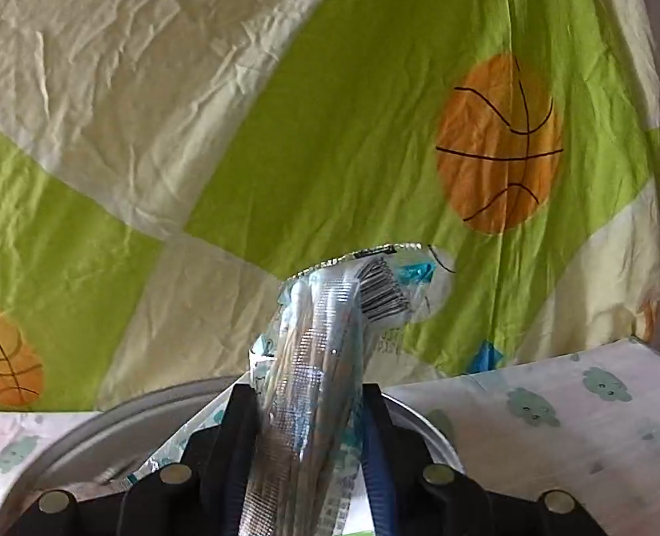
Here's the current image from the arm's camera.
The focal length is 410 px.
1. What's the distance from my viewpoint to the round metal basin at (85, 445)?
Around 238 mm.
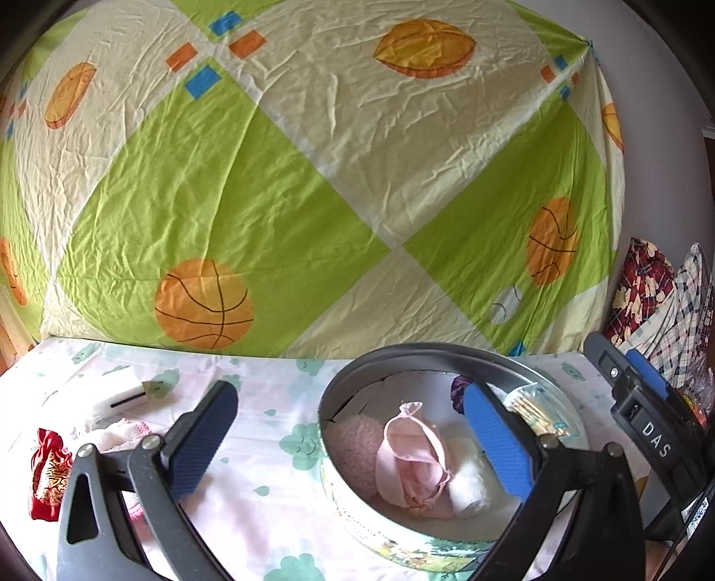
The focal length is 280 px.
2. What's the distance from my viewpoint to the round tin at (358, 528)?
Around 144 mm.
